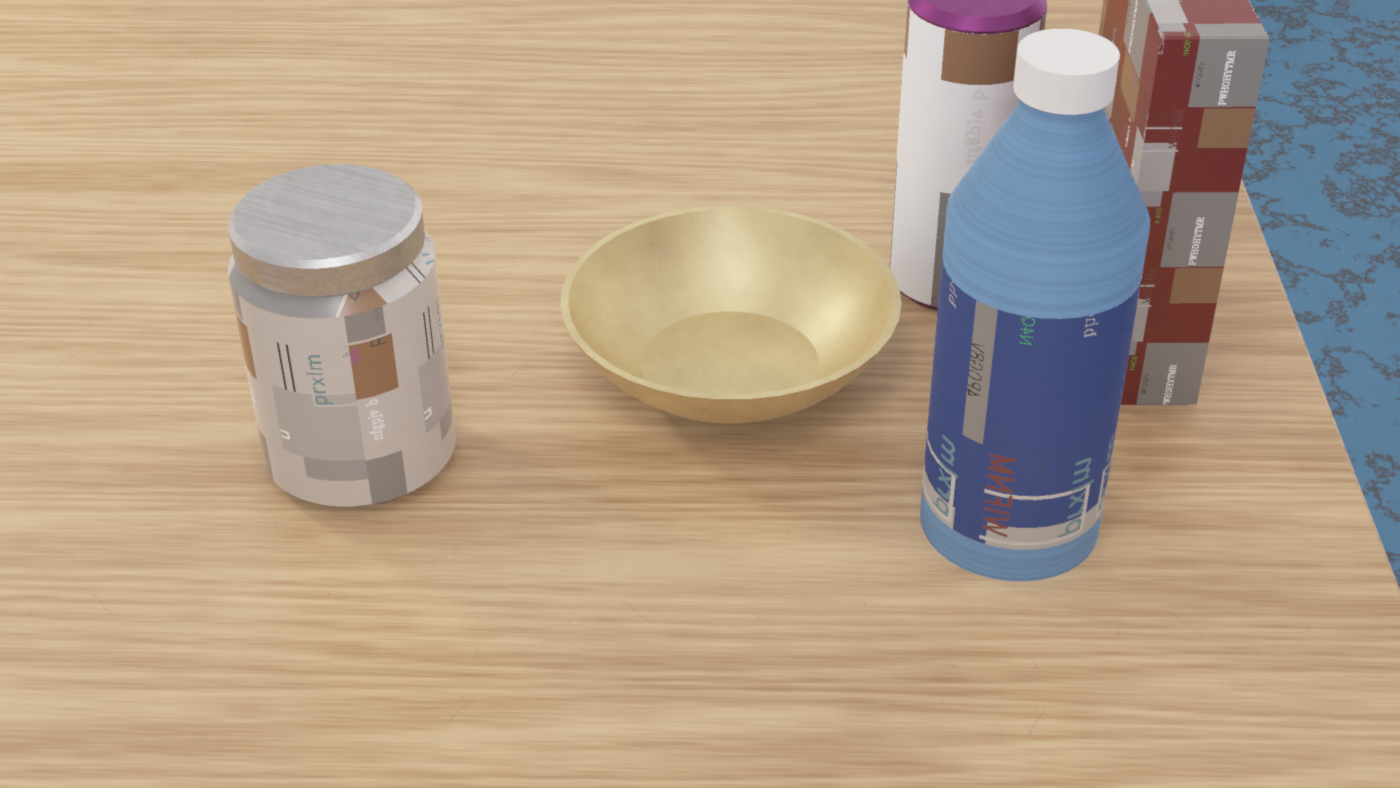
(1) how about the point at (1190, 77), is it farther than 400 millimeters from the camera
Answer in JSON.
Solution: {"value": true}
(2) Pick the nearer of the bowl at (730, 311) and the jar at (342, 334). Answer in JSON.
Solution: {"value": "jar"}
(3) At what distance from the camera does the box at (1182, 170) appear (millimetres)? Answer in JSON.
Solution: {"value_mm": 656}
